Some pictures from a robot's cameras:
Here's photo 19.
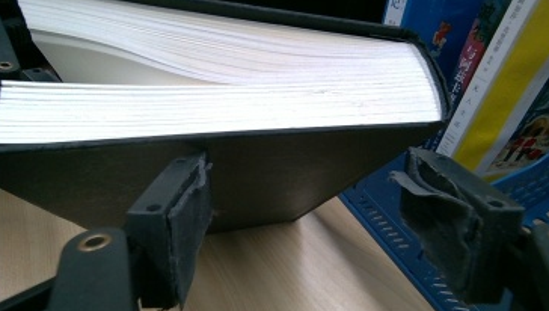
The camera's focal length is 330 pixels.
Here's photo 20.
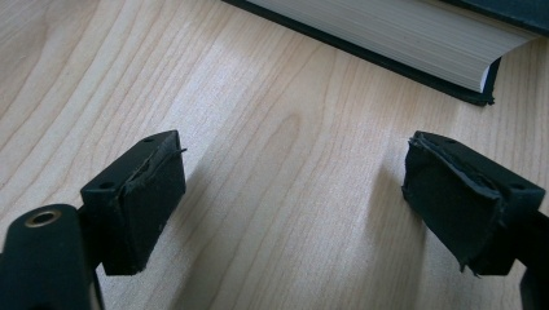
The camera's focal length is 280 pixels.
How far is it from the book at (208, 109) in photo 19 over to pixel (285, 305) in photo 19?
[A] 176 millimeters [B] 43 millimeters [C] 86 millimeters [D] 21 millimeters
A
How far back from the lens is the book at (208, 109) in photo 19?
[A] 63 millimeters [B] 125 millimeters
B
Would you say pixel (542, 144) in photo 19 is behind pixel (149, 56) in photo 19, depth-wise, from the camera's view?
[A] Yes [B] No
A
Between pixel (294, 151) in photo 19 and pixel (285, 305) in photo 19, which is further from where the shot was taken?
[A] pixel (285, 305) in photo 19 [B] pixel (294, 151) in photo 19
A
